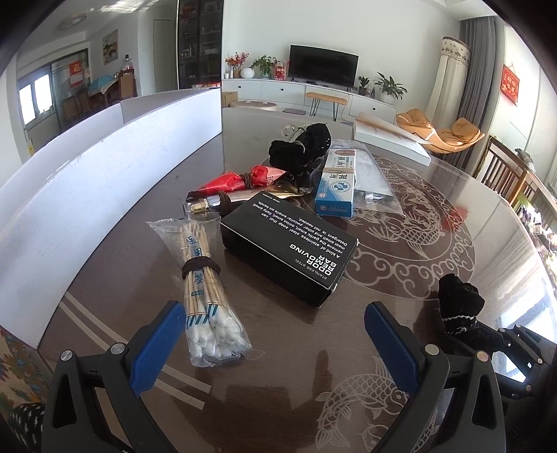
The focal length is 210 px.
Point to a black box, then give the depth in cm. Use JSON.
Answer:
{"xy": [289, 247], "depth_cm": 15.8}

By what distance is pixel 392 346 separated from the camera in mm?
75

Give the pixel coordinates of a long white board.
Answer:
(87, 195)

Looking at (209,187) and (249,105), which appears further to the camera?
(249,105)

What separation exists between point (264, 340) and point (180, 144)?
0.999ft

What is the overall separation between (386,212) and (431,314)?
0.143 m

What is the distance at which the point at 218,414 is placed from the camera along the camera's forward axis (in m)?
0.104

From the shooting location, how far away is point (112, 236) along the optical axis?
0.652 feet

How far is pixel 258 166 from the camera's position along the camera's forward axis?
0.252m

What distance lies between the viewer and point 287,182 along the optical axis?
0.900 feet

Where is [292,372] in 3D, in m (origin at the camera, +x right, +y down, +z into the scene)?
(0.014, 0.090, 0.129)

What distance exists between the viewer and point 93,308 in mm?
140

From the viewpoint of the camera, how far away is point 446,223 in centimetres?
25.6

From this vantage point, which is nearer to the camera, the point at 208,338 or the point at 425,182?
the point at 208,338

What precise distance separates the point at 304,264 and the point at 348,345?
0.073m

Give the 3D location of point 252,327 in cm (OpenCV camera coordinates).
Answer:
(-1.5, 6.4, 15.0)

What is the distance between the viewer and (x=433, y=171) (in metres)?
0.392

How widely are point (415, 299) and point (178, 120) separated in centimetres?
37.9

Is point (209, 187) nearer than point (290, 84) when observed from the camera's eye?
Yes
